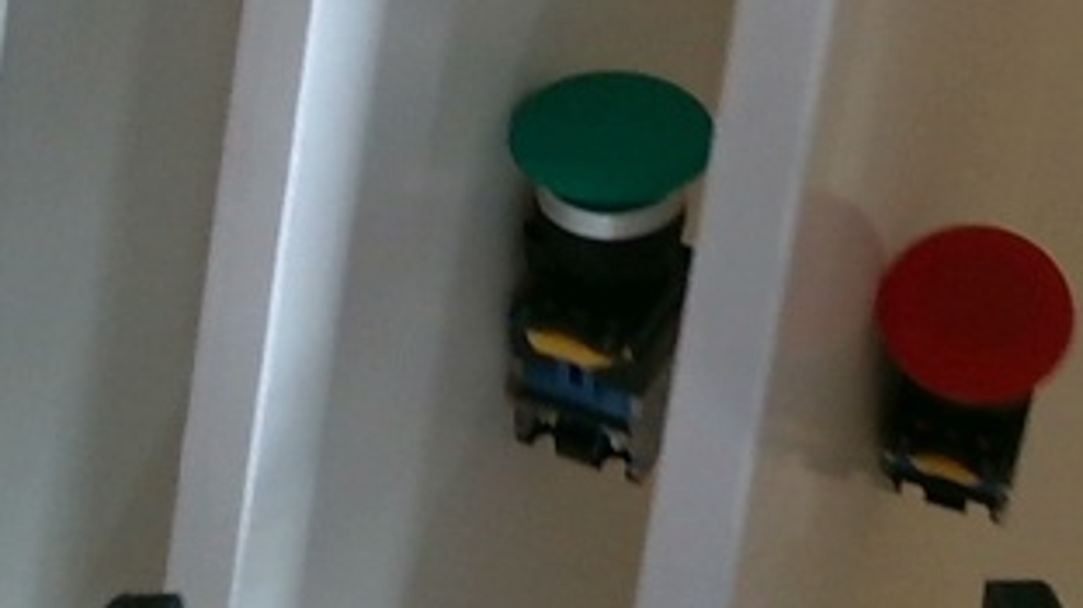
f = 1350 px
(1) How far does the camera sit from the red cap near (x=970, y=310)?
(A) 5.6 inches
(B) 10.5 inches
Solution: (B)
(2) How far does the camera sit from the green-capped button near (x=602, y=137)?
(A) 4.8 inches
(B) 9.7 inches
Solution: (B)
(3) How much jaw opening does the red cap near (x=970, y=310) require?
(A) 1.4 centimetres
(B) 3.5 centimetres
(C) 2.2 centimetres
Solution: (B)
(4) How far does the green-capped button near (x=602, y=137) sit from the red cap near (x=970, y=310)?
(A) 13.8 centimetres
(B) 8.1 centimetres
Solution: (B)
